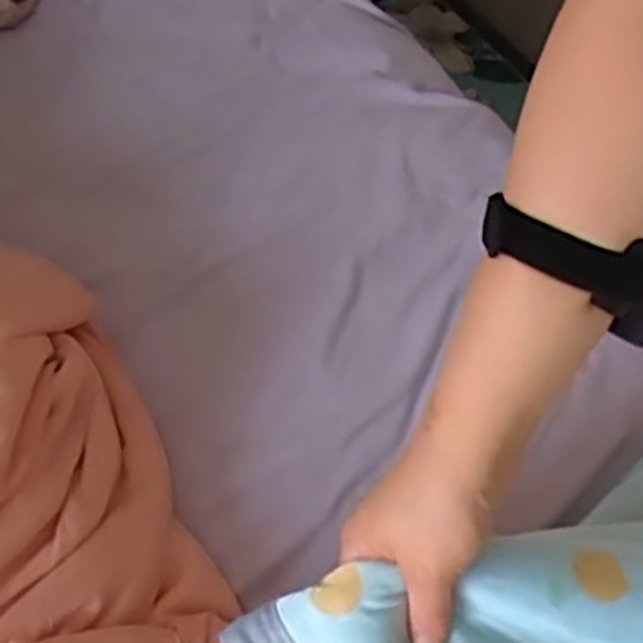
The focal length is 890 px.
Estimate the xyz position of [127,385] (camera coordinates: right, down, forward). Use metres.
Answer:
(-0.129, 0.042, 0.586)

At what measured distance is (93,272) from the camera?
632 millimetres

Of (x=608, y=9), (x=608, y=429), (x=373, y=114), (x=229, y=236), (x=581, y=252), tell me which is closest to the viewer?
(x=608, y=9)

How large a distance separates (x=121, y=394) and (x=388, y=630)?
0.788 feet

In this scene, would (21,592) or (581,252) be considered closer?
(581,252)

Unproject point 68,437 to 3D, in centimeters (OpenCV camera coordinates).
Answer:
(-14.7, 6.7, 50.9)

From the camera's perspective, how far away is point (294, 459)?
0.586 meters

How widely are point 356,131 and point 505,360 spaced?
1.287ft

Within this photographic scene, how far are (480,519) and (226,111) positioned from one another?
0.452m

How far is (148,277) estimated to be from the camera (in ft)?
2.105

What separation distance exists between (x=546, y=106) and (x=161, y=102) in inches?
17.54

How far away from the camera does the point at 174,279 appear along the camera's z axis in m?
0.645

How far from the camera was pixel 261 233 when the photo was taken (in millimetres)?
682

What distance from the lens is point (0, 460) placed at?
1.540 feet

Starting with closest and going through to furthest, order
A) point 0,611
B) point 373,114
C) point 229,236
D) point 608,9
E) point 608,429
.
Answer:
point 608,9 → point 0,611 → point 608,429 → point 229,236 → point 373,114

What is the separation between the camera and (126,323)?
609 millimetres

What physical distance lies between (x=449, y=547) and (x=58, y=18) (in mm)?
608

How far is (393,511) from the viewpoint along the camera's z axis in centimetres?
43.0

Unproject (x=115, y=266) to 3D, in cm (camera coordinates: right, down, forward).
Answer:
(-15.0, -4.0, 64.0)

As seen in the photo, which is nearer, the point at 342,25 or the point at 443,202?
the point at 443,202

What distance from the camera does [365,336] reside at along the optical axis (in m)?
0.634

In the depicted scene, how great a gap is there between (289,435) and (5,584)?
0.678 ft

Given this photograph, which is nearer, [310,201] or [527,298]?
[527,298]
